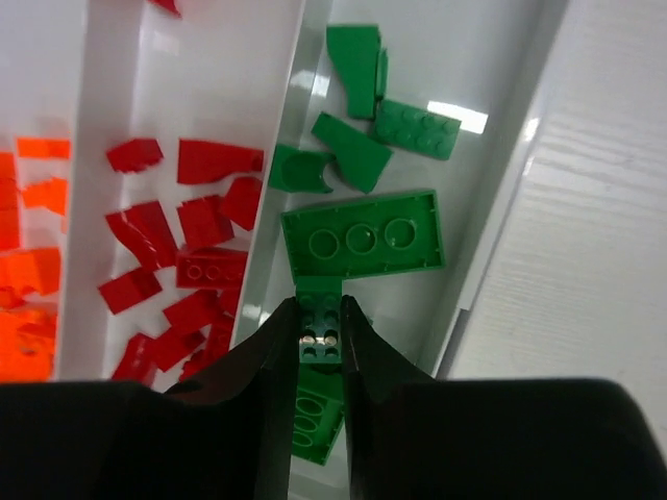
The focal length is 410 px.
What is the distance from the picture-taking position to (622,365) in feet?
0.61

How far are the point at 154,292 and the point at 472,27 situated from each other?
17.9 centimetres

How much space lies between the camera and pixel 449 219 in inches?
6.75

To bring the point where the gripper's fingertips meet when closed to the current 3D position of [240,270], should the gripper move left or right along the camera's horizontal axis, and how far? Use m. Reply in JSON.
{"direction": "left", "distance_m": 0.037}

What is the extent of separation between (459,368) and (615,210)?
9.7 cm

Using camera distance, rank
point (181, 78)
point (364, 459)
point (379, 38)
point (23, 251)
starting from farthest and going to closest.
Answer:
point (23, 251) > point (181, 78) > point (379, 38) > point (364, 459)

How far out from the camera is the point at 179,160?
0.558 feet

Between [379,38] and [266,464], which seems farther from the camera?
[379,38]

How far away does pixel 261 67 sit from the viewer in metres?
0.17

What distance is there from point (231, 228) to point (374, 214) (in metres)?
0.07

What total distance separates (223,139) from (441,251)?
0.10m

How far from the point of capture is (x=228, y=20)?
0.552ft

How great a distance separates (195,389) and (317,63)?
5.37 inches

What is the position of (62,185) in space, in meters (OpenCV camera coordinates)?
(-0.124, -0.030, 0.184)

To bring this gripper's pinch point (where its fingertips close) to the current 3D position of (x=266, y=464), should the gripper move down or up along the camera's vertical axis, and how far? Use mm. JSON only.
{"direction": "down", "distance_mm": 17}

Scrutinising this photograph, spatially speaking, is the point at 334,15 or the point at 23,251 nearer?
the point at 334,15

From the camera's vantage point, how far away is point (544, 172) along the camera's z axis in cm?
17.2

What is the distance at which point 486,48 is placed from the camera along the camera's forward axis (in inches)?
6.13

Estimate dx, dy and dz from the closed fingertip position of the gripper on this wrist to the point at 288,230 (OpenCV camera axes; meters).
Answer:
(-0.014, -0.028, 0.022)

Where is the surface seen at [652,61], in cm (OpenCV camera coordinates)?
(12.2, -7.4, 15.7)

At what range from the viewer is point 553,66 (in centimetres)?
12.1

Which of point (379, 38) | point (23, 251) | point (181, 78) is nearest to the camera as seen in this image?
point (379, 38)

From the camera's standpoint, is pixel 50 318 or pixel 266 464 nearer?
pixel 266 464

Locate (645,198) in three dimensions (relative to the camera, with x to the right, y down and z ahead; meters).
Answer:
(0.128, -0.023, 0.168)

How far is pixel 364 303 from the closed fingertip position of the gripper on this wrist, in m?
0.04

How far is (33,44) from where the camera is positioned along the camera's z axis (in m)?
0.18

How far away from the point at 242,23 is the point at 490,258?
0.14 m
